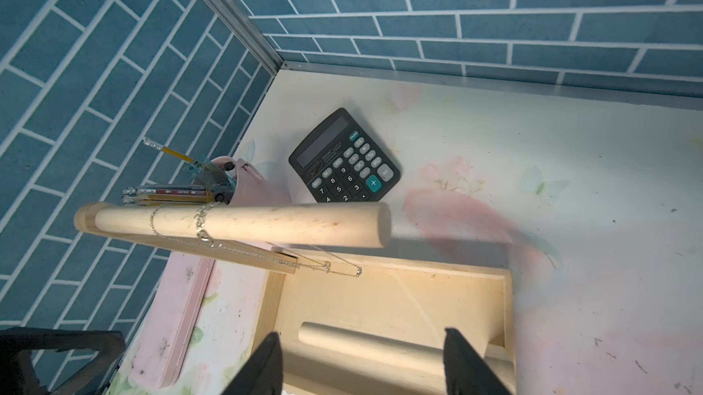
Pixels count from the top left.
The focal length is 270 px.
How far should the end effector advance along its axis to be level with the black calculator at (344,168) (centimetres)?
31.3 centimetres.

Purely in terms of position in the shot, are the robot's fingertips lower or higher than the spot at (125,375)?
Higher.

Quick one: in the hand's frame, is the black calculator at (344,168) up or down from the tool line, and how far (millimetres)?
74 millimetres down.

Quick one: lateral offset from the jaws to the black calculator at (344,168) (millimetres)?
18 millimetres left.

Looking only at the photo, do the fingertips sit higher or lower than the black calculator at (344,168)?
Lower.

